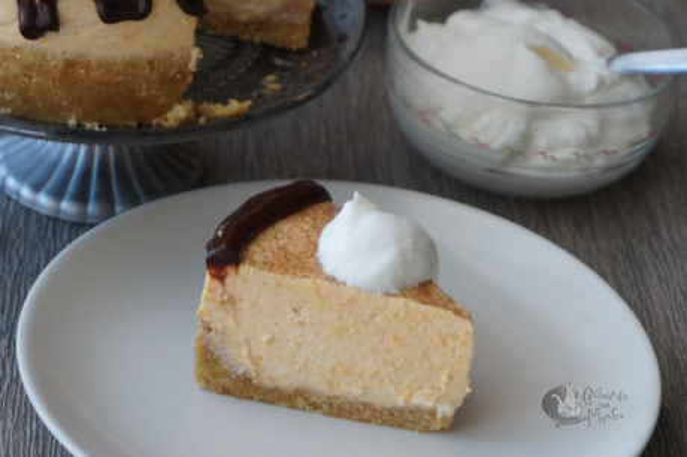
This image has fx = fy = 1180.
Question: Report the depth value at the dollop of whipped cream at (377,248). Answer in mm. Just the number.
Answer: 426

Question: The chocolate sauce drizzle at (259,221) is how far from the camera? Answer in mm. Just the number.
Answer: 443

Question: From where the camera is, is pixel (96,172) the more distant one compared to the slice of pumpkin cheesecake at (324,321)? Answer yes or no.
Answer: yes

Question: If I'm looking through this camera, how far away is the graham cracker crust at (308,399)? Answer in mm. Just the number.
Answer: 443

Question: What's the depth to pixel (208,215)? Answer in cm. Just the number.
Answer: 50.6

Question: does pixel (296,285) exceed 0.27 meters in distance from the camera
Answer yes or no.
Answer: yes

